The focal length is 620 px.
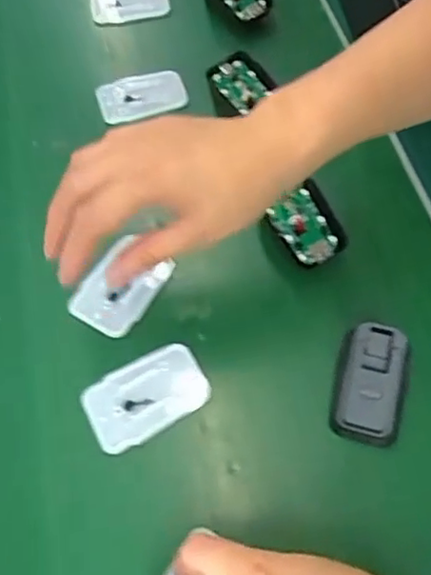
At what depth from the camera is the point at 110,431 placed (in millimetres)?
392

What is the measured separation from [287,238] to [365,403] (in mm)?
119

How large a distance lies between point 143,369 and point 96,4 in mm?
351

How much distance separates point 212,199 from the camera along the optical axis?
31.0 centimetres

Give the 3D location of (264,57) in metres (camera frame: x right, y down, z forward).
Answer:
(0.045, -0.216, 0.559)

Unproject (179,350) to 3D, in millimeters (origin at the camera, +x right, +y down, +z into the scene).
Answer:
(-22, 38, 412)

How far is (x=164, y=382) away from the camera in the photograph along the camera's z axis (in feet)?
1.317

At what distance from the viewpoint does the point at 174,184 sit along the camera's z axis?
0.306m

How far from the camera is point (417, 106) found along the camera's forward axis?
341mm

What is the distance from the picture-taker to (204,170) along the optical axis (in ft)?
0.999

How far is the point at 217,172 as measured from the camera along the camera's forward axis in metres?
0.305

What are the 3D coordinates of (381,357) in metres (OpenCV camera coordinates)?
(0.100, 0.040, 0.375)

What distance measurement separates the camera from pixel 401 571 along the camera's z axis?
45.4cm

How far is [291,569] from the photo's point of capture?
290mm
